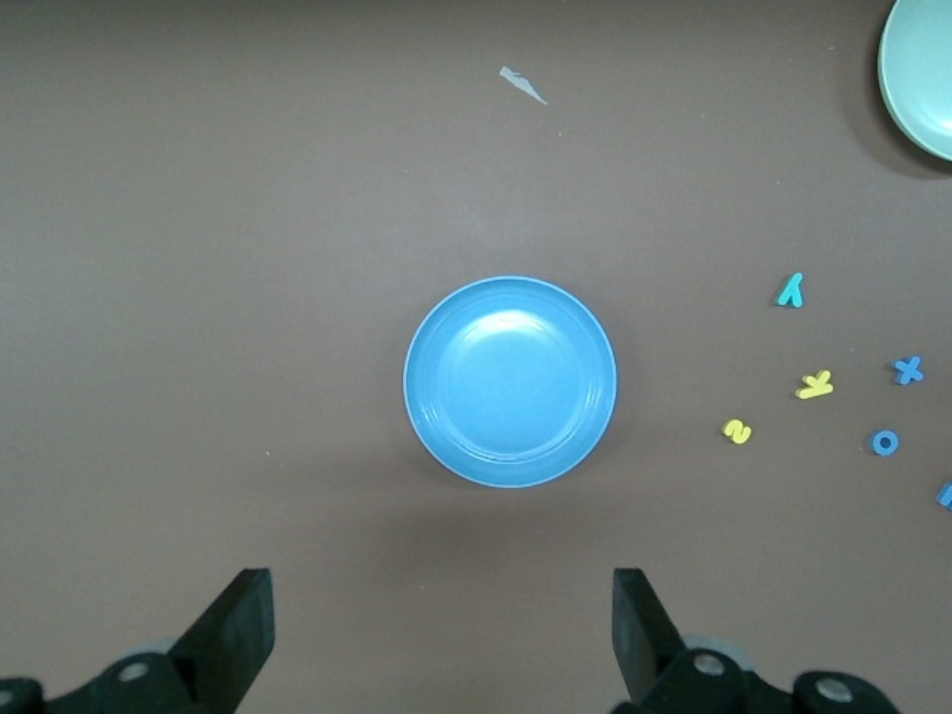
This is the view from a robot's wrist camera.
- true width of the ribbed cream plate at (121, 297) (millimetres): No ribbed cream plate in this image.
